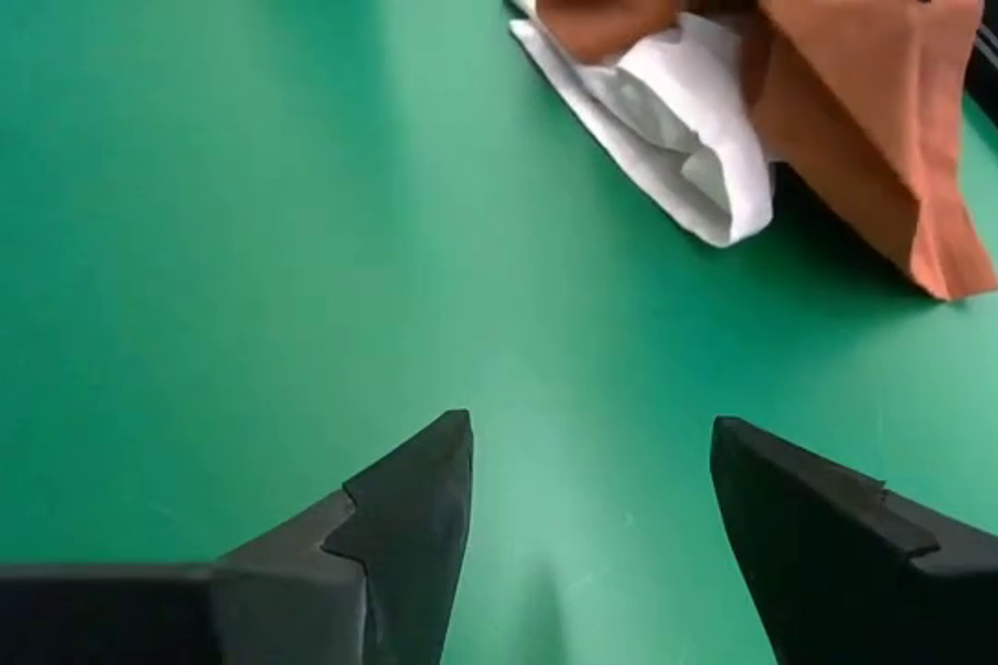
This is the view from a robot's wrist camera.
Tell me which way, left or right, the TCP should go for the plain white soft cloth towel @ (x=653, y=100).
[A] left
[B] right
B

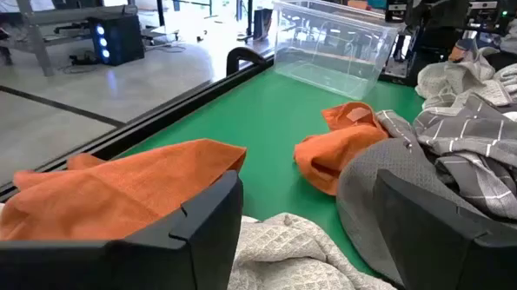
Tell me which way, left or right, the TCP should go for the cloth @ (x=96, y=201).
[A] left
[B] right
A

